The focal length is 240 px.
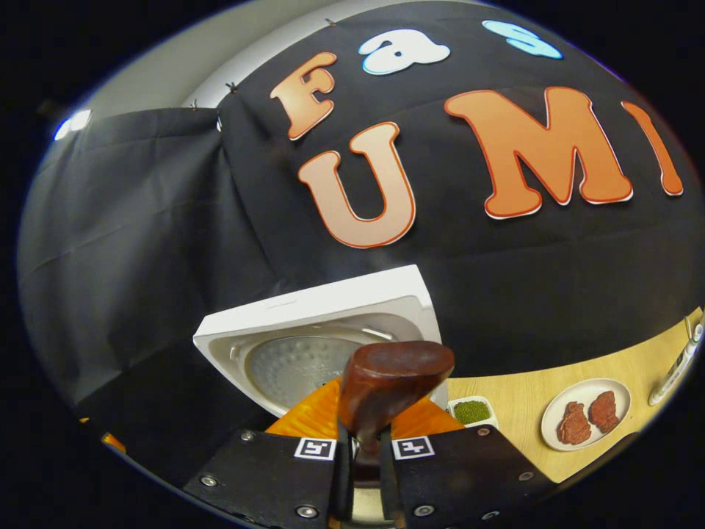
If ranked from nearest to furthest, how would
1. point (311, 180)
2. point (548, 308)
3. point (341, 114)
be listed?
point (548, 308) < point (341, 114) < point (311, 180)

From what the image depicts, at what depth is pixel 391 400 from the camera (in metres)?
0.063

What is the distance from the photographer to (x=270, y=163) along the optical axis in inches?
26.93

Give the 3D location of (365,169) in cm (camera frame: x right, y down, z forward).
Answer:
(3.0, -26.9, 54.2)

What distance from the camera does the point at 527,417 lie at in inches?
10.19

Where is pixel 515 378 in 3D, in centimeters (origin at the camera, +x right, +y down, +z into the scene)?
(37.9, 30.2, 39.0)

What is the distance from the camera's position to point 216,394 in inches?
22.76

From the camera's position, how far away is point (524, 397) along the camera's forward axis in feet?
1.044

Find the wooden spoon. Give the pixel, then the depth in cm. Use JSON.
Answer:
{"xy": [388, 386], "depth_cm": 6.0}

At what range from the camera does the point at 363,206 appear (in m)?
0.591

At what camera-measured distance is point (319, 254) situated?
2.408 ft

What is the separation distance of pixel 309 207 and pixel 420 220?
0.337 m

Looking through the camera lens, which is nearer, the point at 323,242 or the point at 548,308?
the point at 548,308

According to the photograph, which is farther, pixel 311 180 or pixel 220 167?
pixel 220 167

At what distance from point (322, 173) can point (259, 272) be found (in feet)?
1.583

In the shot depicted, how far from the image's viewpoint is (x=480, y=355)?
533 mm

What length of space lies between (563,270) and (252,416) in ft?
3.524

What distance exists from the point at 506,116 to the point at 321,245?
63.7 cm
